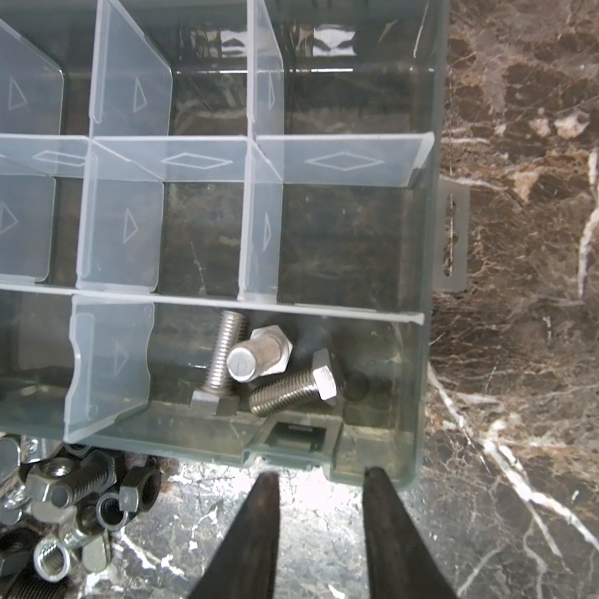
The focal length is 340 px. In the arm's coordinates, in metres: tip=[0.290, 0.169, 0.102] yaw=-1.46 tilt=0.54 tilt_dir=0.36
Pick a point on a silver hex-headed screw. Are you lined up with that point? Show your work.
Silver hex-headed screw: pixel (314, 383)
Where the gripper would land: (342, 405)
Error right in the image ≈ -0.012 m
Error up in the image ≈ 0.014 m
Image right, in the arm's axes = (cos(yaw), sin(yaw)) = (cos(-1.46), sin(-1.46)) = (0.111, -0.994)
Image up, in the arm's axes = (-sin(yaw), cos(yaw)) = (0.994, 0.111)
Move = error right * image right + error up * image up = -0.012 * (0.111, -0.994) + 0.014 * (0.994, 0.111) = (0.013, 0.013) m
Goal = tip + move = (0.290, 0.169) + (0.013, 0.013) = (0.303, 0.182) m
Distance to move = sqrt(0.013^2 + 0.013^2) = 0.018 m
Lined up (within 0.02 m)? 0.018 < 0.02, so yes
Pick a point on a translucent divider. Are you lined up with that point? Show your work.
Translucent divider: pixel (4, 96)
Where the gripper would land: (342, 405)
Error right in the image ≈ -0.172 m
Error up in the image ≈ 0.154 m
Image right, in the arm's axes = (cos(yaw), sin(yaw)) = (cos(-1.46), sin(-1.46)) = (0.111, -0.994)
Image up, in the arm's axes = (-sin(yaw), cos(yaw)) = (0.994, 0.111)
Move = error right * image right + error up * image up = -0.172 * (0.111, -0.994) + 0.154 * (0.994, 0.111) = (0.134, 0.188) m
Goal = tip + move = (0.290, 0.169) + (0.134, 0.188) = (0.424, 0.357) m
Distance to move = sqrt(0.134^2 + 0.188^2) = 0.231 m
Lined up (within 0.02 m)? 0.231 >= 0.02, so no
